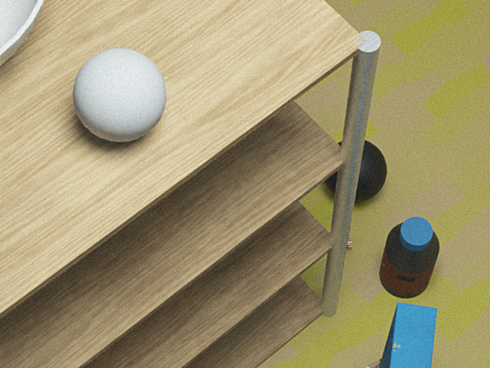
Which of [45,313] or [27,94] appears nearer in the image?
[27,94]

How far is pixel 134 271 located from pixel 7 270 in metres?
0.180

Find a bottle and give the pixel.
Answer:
(409, 258)

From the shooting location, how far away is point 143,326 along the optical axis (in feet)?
3.356

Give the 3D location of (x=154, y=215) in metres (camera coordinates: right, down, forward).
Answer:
(-0.068, 0.024, 0.897)

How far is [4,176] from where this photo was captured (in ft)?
2.416

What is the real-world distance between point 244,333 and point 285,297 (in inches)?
2.19

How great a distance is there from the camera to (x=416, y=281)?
116.9 cm

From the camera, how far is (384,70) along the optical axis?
1.333 meters

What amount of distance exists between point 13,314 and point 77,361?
6.0 cm

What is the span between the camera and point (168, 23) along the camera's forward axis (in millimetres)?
788

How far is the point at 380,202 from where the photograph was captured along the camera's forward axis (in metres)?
1.258

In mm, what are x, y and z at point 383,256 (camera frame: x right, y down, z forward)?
(136, 71, 1174)

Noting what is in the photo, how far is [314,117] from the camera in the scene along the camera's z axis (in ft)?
4.282

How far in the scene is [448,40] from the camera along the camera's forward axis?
1.350m

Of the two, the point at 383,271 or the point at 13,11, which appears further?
the point at 383,271

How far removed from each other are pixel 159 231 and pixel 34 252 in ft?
0.619
